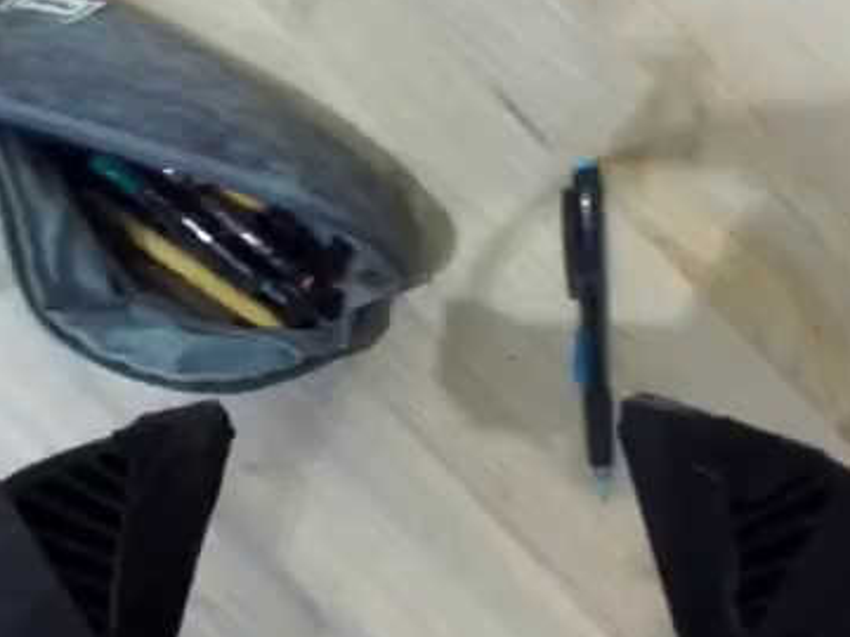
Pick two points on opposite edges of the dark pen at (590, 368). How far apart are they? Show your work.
Physical span ≈ 14.1 cm
Edges: (580, 164), (596, 486)
Apparent span = √((596 − 580)² + (486 − 164)²) = 322 px
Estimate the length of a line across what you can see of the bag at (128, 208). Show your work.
Physical span ≈ 13.1 cm
Edges: (56, 334), (216, 56)
Apparent span = √((216 − 56)² + (334 − 56)²) = 321 px
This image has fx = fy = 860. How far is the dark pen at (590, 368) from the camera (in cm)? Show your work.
Distance = focal length × physical span / apparent span = 860 × 14.1 / 322 = 37.7 cm
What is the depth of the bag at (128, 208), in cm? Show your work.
Distance = focal length × physical span / apparent span = 860 × 13.1 / 321 = 35.1 cm
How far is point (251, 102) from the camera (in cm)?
34.0
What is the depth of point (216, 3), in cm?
38.1
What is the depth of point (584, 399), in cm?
37.3
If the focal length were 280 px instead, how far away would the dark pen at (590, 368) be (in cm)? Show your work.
Distance = focal length × physical span / apparent span = 280 × 14.1 / 322 = 12.3 cm
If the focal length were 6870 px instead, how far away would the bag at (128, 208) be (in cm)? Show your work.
Distance = focal length × physical span / apparent span = 6870 × 13.1 / 321 = 280.4 cm
